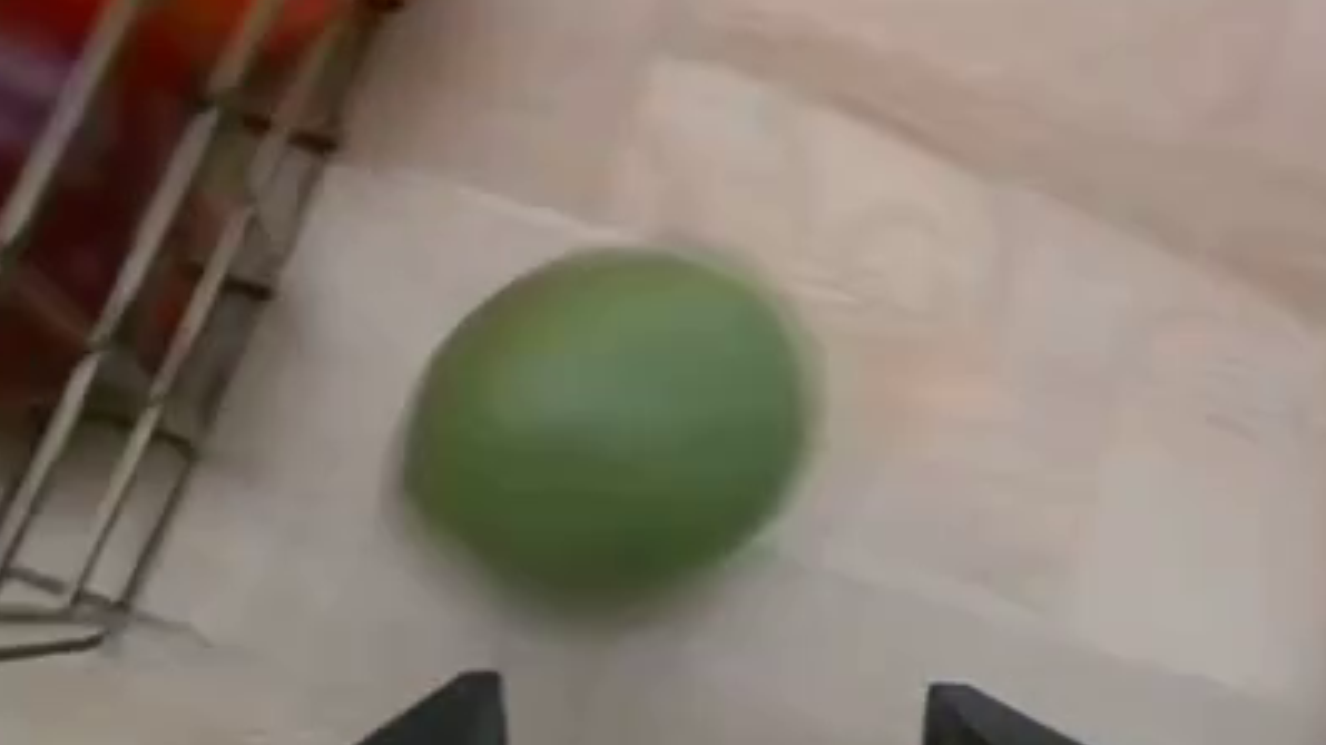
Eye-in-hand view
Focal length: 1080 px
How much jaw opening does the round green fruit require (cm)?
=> Roughly 5.6 cm.
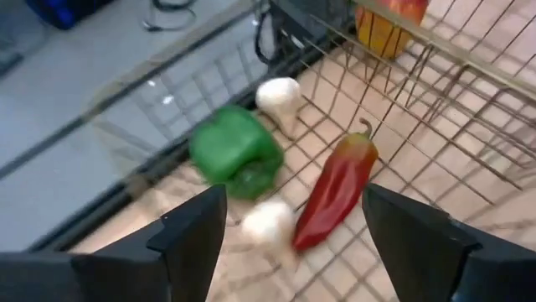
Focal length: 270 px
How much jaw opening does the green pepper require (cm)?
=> Roughly 8.4 cm.
